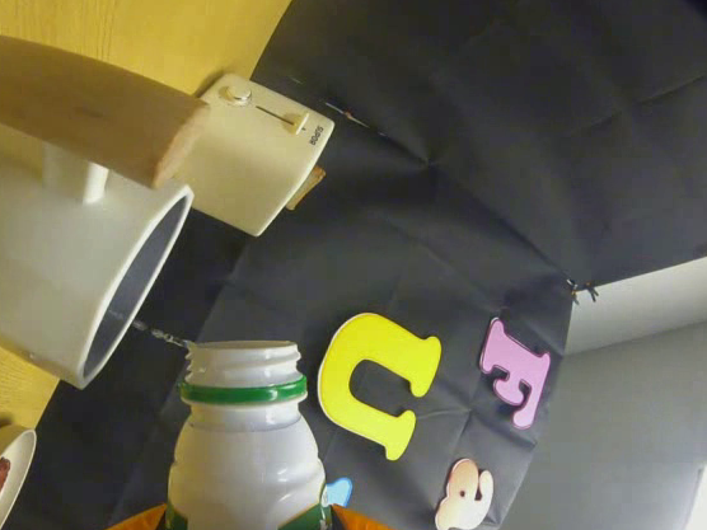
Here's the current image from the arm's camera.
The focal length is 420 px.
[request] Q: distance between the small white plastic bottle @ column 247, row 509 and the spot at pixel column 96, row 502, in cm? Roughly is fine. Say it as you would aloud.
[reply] sixty-nine centimetres
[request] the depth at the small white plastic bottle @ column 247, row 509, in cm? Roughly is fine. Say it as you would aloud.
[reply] nine centimetres
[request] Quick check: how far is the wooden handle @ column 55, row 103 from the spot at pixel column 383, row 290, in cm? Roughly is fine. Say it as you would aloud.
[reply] eighty-two centimetres
